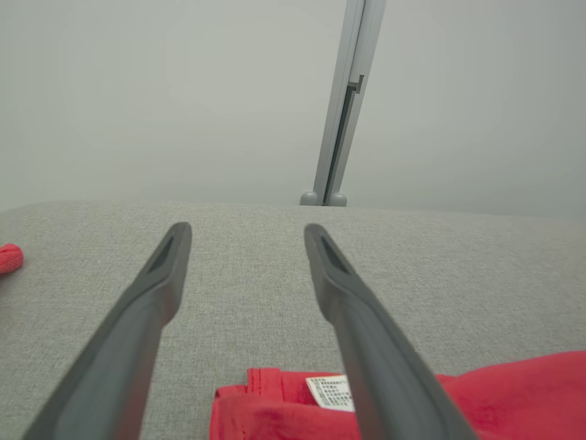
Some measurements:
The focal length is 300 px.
[request] is the surface at (x=198, y=209) further away than 520 mm from cam
Answer in JSON.
[reply] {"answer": false}
[request] the depth at the surface at (x=443, y=368) (millimeters)? Answer in JSON.
[reply] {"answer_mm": 219}
[request] Please tell me whether the surface at (x=491, y=154) or the surface at (x=113, y=47) is farther from the camera. Answer in JSON.
[reply] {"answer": "surface at (x=491, y=154)"}
[request] I need to know: is the surface at (x=353, y=211) nearer the camera than the surface at (x=42, y=111) is? Answer in JSON.
[reply] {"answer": true}
[request] Quick sanity check: the surface at (x=513, y=214) more than 500 mm out from the camera? Answer in JSON.
[reply] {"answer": true}
[request] Please give distance of the surface at (x=491, y=154) from the surface at (x=198, y=209). In millimeters, please. Answer in JSON.
[reply] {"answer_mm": 672}
[request] how far is it the surface at (x=353, y=211) to the surface at (x=42, y=111)
In millimeters, please. Answer in JSON.
[reply] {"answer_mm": 672}
